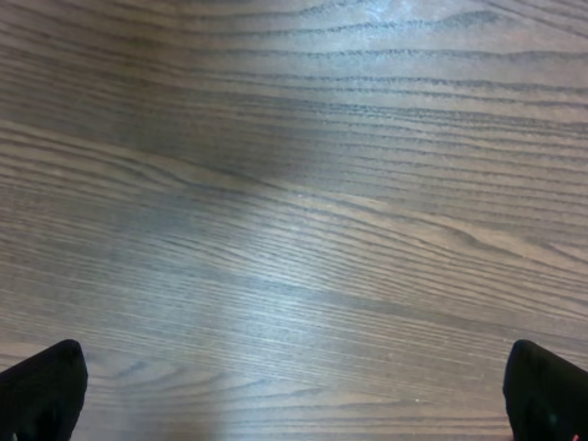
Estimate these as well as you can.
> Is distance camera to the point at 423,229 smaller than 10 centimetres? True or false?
false
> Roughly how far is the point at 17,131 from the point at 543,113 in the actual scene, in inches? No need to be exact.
12 inches
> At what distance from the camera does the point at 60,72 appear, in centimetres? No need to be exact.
21 centimetres
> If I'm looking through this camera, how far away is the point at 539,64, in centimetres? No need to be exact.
23 centimetres
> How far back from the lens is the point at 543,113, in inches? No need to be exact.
9 inches
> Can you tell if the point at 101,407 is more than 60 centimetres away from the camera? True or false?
false
